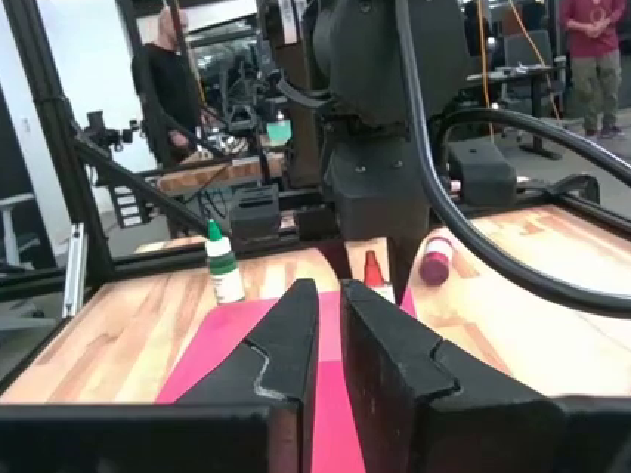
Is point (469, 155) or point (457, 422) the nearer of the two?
point (457, 422)

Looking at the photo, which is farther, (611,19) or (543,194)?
(611,19)

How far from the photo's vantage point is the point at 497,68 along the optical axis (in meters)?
4.530

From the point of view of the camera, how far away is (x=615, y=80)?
4.358 m

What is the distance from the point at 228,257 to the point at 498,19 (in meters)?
4.765

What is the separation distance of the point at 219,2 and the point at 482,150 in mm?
4754

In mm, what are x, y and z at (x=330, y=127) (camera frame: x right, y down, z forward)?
(8, -64, 285)

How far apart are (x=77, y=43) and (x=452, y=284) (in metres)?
3.629

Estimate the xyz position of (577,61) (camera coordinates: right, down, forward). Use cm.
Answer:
(233.0, -156.4, 434.5)

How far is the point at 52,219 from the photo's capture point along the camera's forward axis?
3204mm

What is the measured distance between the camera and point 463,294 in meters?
0.539

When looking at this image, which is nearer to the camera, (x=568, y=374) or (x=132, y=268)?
(x=568, y=374)

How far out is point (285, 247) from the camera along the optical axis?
2.539 feet

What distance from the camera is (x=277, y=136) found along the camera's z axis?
5.705 ft

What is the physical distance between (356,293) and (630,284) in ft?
1.646

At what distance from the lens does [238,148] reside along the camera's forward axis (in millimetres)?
1943

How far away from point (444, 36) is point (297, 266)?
519 millimetres

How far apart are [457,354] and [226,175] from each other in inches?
68.57

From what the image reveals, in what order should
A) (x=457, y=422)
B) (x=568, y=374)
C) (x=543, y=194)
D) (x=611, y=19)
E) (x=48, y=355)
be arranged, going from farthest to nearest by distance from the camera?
(x=611, y=19)
(x=543, y=194)
(x=48, y=355)
(x=568, y=374)
(x=457, y=422)

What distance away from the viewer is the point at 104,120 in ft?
6.418

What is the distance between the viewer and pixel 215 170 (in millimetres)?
1769

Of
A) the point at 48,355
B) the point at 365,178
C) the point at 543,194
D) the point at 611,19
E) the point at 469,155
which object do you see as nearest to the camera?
the point at 365,178

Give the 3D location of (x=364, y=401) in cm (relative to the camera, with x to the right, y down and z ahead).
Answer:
(0.9, 3.1, 9.0)
